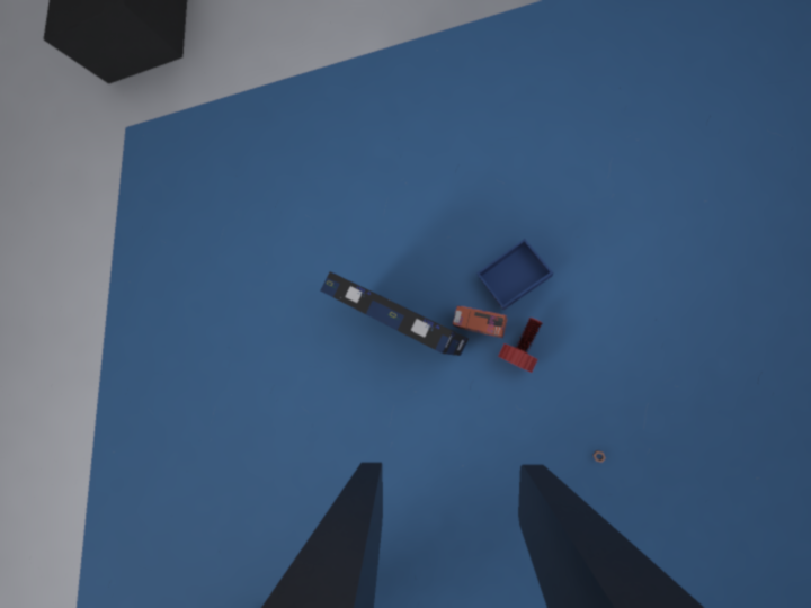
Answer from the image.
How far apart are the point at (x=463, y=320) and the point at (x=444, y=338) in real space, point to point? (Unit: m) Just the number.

0.08

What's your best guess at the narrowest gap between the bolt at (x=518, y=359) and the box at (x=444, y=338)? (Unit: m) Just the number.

0.04

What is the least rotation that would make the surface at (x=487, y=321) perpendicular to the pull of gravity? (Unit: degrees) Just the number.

0

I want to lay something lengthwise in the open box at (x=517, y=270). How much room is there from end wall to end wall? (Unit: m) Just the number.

0.06

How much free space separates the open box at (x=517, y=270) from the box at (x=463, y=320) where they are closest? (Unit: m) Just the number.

0.01

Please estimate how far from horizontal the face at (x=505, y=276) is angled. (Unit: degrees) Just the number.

0

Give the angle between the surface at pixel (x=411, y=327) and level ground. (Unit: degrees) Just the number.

0

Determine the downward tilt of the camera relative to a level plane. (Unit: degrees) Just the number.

70

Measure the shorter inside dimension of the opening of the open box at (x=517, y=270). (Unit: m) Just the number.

0.05

